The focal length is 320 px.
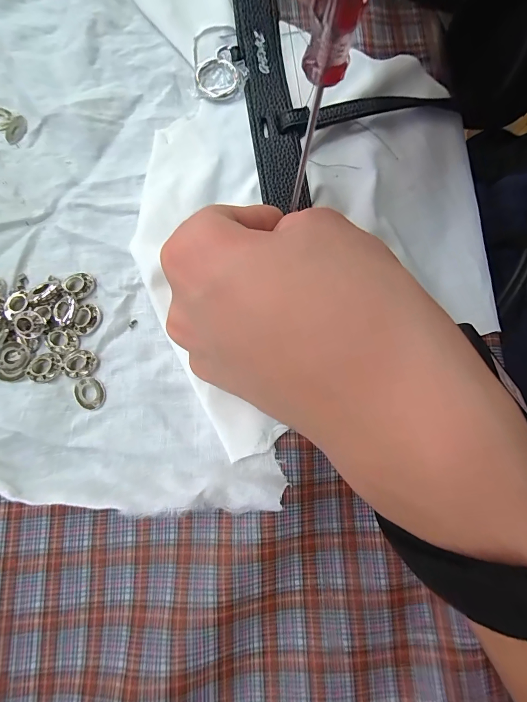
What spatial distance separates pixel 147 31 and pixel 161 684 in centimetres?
35.1

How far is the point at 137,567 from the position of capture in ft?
0.489

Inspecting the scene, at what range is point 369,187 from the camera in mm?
178

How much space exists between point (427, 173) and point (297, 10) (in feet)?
0.468

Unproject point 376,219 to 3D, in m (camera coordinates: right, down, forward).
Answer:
(0.061, -0.071, 0.173)

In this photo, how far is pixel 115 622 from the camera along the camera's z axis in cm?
14.3

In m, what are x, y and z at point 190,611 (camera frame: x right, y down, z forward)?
(-0.032, 0.113, 0.139)

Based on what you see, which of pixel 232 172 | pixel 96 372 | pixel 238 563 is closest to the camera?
pixel 238 563

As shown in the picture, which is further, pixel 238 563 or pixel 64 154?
pixel 64 154

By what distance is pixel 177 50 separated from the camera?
201 millimetres

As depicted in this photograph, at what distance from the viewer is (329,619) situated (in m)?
0.146

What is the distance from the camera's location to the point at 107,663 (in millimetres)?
138

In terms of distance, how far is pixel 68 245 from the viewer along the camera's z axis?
17.5cm

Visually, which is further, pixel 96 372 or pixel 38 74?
pixel 38 74

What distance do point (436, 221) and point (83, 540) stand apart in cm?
24.7

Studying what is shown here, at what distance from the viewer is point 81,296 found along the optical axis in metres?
0.170

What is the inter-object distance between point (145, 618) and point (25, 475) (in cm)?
8.6

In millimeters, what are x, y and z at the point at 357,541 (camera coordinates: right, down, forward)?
(45, 91, 152)

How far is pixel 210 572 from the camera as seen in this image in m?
0.142

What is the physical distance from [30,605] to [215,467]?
102 mm

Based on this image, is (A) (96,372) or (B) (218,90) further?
(B) (218,90)

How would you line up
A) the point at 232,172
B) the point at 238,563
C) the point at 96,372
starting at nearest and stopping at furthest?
1. the point at 238,563
2. the point at 96,372
3. the point at 232,172

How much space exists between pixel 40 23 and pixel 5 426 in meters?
0.249
